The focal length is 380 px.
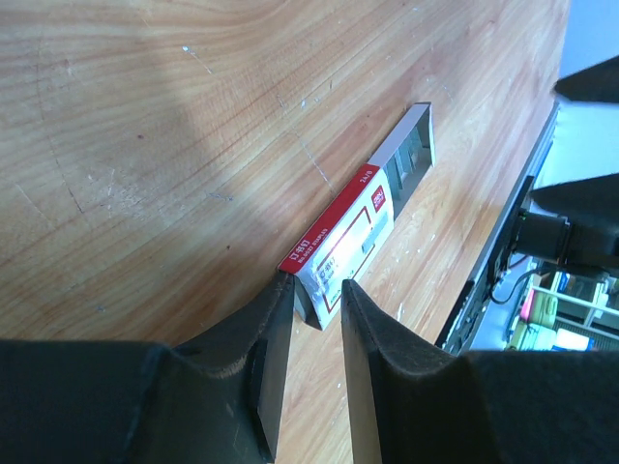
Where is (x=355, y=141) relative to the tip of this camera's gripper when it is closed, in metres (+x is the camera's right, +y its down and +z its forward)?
(0.019, -0.060, 0.020)

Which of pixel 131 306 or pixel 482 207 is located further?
pixel 482 207

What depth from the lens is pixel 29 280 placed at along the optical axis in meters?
0.080

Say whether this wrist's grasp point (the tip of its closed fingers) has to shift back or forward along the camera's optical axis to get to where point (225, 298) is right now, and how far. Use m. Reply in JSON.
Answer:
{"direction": "back", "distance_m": 0.021}

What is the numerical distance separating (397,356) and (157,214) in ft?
0.231

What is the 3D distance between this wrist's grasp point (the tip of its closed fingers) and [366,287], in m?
0.073

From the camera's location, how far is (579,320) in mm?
4072

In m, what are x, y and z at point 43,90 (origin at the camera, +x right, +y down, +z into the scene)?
(-0.054, -0.029, 0.074)

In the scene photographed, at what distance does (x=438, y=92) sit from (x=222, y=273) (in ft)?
0.589

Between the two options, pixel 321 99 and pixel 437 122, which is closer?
pixel 321 99

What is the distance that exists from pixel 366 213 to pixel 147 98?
0.103m

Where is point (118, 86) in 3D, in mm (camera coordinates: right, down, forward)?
(-45, -34, 85)

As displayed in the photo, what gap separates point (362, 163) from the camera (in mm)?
178

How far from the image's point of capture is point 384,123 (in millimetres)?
186

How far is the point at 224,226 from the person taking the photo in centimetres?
12.0

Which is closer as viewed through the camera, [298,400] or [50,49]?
[50,49]

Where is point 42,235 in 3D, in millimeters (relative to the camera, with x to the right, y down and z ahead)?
(-58, 0, 80)

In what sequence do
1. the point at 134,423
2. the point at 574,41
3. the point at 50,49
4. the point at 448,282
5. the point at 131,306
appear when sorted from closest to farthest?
the point at 134,423, the point at 50,49, the point at 131,306, the point at 448,282, the point at 574,41

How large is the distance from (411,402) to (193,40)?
0.317 feet

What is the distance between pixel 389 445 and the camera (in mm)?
61

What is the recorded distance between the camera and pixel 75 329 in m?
0.090

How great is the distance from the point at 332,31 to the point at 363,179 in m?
0.061

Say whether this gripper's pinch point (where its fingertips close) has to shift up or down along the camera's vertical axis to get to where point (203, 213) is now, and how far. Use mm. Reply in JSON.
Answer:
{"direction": "up", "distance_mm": 25}

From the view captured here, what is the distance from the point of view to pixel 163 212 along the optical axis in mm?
102

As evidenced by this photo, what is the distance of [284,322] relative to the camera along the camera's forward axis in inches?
5.10

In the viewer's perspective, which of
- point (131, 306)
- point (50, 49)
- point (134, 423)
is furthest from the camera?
point (131, 306)

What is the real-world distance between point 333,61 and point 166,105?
0.240 ft
